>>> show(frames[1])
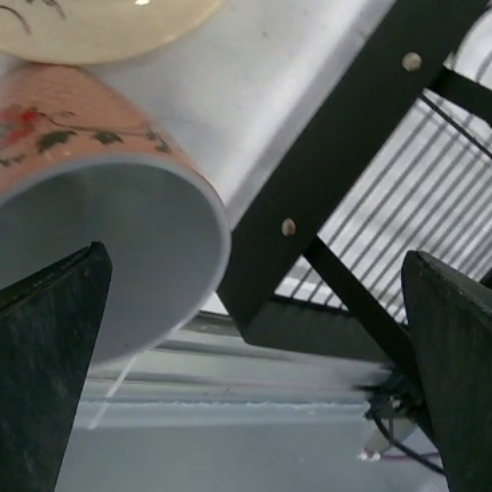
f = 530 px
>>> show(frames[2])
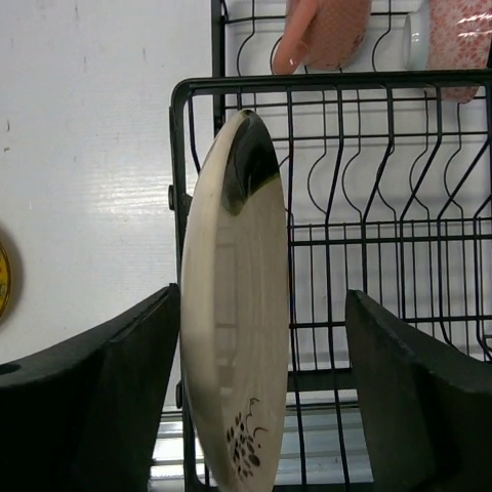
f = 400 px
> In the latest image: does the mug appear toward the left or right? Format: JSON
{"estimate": "right"}
